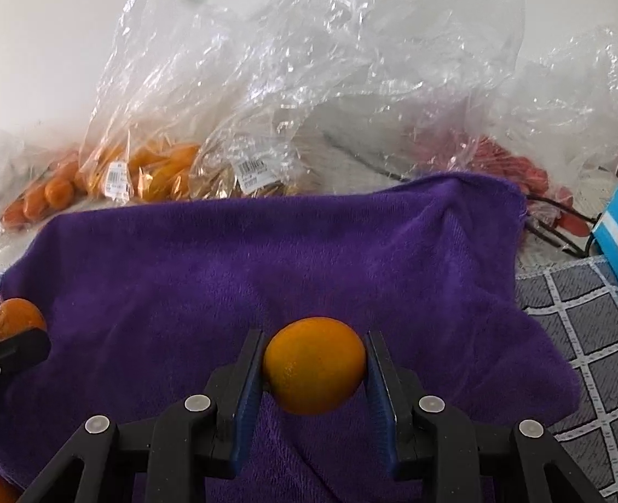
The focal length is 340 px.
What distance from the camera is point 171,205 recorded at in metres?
0.231

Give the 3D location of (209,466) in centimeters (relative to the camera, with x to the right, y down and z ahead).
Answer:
(-2.2, 4.7, 6.1)

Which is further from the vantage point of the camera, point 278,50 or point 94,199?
point 94,199

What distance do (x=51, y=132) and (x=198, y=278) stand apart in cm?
40.1

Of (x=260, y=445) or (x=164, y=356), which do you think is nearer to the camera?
(x=260, y=445)

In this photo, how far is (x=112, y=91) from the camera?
272mm

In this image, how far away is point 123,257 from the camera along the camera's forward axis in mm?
236

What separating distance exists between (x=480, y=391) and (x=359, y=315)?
82 mm

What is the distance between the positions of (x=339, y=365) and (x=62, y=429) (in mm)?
173

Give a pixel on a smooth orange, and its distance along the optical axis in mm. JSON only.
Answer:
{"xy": [314, 365], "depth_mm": 94}

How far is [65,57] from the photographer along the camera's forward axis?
0.302 metres

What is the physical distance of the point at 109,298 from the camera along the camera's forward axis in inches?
8.30

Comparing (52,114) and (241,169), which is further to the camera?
(52,114)

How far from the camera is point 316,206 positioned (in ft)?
0.714

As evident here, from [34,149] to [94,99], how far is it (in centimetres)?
10.5

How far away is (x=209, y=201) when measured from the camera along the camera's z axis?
227 millimetres

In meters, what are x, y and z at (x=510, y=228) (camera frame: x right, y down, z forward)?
(0.134, -0.015, 0.196)

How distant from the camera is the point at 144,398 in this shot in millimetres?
155
